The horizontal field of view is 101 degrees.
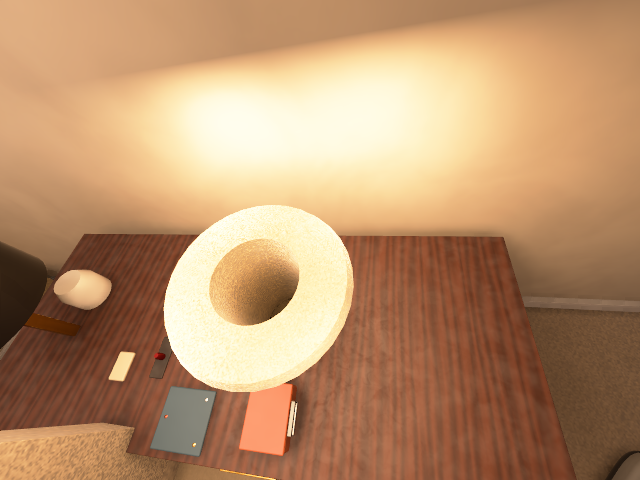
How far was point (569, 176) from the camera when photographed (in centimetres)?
76.8

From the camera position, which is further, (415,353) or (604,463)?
(604,463)

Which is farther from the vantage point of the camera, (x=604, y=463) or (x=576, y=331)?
(x=576, y=331)

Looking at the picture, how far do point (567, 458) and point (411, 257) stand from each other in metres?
0.624

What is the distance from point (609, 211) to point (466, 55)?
798mm

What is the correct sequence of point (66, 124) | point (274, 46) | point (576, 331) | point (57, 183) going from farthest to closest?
point (576, 331) → point (57, 183) → point (66, 124) → point (274, 46)

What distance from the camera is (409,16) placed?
0.490 m

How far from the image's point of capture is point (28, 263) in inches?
30.27

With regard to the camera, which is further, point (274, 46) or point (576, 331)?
point (576, 331)

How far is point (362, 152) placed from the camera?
2.520 feet

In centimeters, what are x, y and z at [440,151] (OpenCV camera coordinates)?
(33.9, -24.9, 73.8)

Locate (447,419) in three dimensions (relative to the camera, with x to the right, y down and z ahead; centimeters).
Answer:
(34.2, 48.1, 70.4)

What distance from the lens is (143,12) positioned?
0.526 m

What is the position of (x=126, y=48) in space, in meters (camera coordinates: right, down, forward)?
(-0.433, -0.428, 0.588)

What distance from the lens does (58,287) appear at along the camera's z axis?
975 millimetres

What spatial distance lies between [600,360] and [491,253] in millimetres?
1186

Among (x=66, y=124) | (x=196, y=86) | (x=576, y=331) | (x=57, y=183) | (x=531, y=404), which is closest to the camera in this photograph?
(x=196, y=86)

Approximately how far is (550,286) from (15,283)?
216.3 cm

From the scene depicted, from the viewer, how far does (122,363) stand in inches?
35.46

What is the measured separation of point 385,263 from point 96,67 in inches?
38.71

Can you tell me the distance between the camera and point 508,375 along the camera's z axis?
2.411ft

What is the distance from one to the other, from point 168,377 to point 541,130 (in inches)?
51.01

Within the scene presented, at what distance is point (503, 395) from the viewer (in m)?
0.713
